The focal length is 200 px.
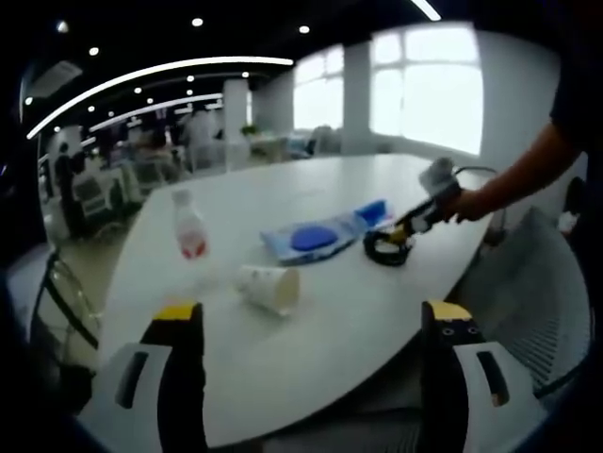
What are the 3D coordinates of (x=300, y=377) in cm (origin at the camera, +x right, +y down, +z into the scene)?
(-1.1, 18.6, 18.6)

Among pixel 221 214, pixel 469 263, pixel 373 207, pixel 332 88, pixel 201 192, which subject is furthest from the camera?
pixel 332 88

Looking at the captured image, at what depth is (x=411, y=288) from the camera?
315 mm

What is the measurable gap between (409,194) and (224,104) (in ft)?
18.666

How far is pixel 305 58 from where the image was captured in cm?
347.3

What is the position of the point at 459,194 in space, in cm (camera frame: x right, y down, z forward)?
(27.5, -4.9, 29.1)

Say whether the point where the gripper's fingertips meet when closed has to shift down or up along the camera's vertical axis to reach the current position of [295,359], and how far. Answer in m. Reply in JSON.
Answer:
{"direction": "down", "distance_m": 0.123}

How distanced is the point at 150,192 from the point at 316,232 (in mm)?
2453

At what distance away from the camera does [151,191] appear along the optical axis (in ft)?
6.102

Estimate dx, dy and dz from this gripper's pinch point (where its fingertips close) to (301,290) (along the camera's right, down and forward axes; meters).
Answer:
(-0.010, 0.065, 0.199)

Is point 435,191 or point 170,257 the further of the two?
point 170,257

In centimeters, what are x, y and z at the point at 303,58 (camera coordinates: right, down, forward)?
(-13.6, -380.1, 351.5)

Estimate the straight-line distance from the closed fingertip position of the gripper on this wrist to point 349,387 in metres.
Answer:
0.158

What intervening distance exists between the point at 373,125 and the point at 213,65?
4.346 metres

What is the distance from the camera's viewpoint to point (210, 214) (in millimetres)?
583

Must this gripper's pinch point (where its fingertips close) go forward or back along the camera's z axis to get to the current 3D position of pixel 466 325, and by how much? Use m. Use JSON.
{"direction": "back", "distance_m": 0.057}

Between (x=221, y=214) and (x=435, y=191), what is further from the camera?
(x=221, y=214)

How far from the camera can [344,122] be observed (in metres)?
3.183

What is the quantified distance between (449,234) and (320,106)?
4.025 meters

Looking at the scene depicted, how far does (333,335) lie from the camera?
0.797 feet

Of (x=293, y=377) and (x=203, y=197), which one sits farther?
(x=203, y=197)

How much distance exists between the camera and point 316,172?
3.496ft

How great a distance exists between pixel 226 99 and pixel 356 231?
5.871m

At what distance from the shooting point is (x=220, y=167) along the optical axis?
227.5 centimetres

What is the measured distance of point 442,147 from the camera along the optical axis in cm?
203.7

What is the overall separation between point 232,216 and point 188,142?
2.380 m

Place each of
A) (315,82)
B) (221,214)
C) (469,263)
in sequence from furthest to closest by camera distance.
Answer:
(315,82)
(221,214)
(469,263)
